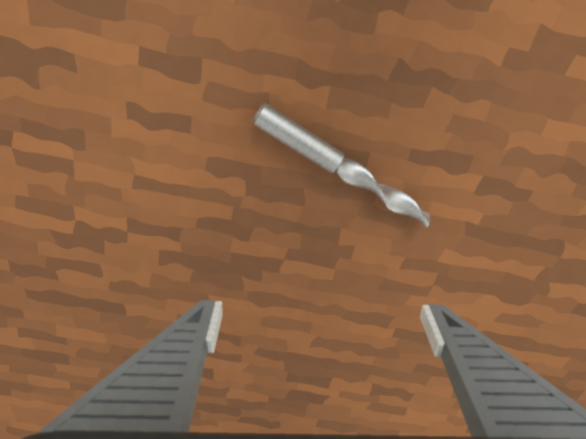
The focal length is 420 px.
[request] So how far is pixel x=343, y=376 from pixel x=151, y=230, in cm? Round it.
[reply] ~17 centimeters
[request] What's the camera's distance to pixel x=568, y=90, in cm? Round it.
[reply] ~21 centimeters
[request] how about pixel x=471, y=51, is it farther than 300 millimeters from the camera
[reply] Nope
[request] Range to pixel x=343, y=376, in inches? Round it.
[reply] ~12 inches
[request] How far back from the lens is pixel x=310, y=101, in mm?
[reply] ~211 millimeters
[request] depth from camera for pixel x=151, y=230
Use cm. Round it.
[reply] ~25 centimeters
